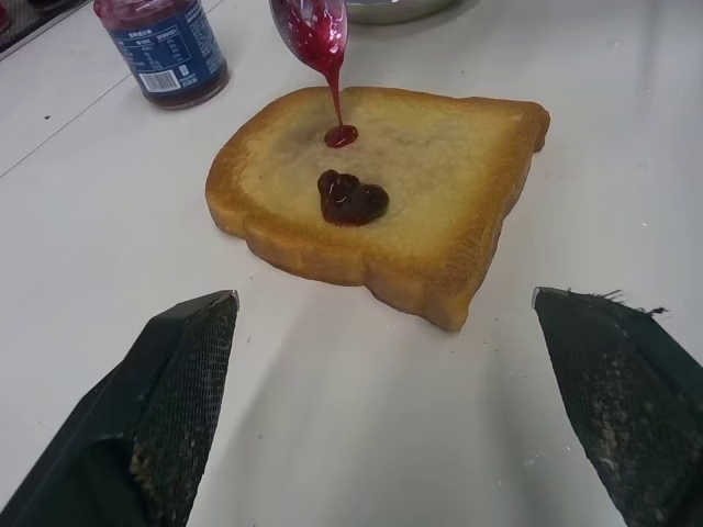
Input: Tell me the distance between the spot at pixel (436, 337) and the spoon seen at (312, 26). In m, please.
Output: The 3D distance between the spot at pixel (436, 337) and the spoon seen at (312, 26) comes to 0.122 metres.
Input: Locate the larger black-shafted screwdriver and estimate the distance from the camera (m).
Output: I can't see the larger black-shafted screwdriver here.
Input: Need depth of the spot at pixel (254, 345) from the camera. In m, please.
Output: Along the camera's viewing axis, the spot at pixel (254, 345) is 0.166 metres out.
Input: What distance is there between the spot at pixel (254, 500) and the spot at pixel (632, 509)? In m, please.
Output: The 3D distance between the spot at pixel (254, 500) and the spot at pixel (632, 509) comes to 0.104 metres.
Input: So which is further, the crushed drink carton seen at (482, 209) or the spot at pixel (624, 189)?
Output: The camera can't see the crushed drink carton from here.
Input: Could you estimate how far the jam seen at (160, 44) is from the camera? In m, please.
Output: The camera is separated from the jam seen at (160, 44) by 0.244 metres.
